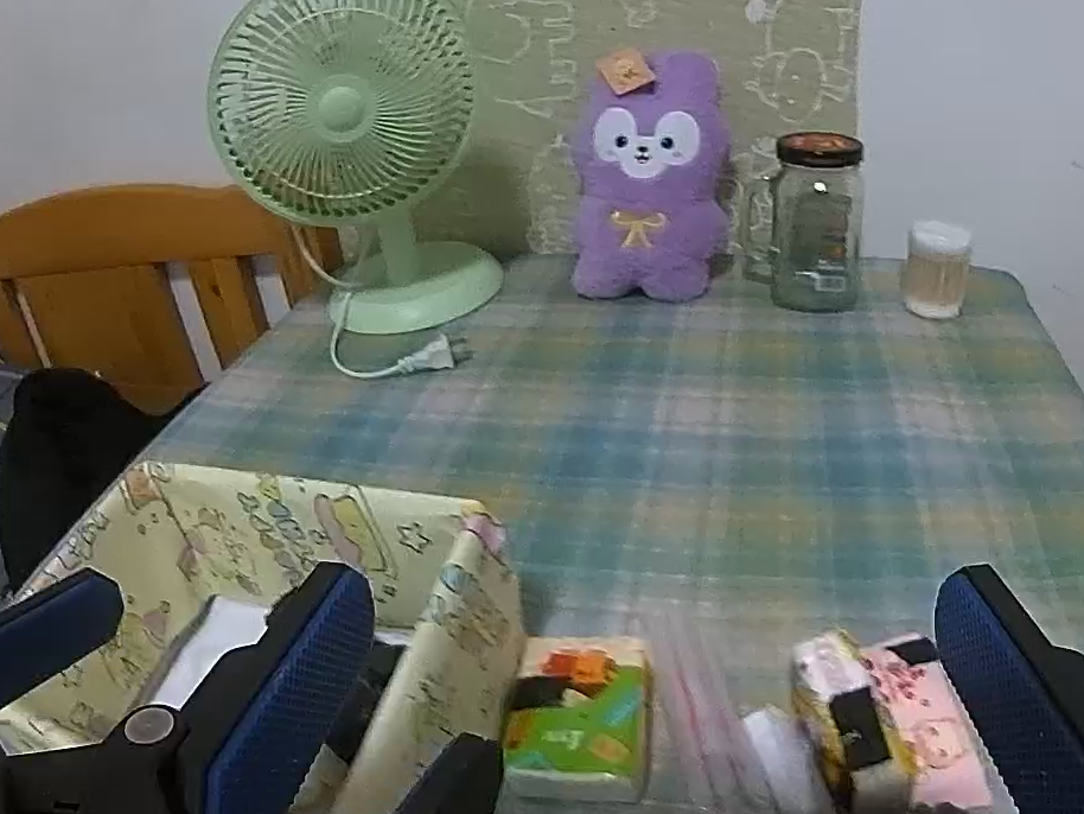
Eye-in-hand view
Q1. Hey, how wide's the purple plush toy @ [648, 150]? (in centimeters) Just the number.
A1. 11.9

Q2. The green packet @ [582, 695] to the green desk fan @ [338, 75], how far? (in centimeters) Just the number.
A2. 43.5

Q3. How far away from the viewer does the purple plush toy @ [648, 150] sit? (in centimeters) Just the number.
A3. 59.0

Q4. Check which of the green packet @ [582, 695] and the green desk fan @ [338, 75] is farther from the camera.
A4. green desk fan

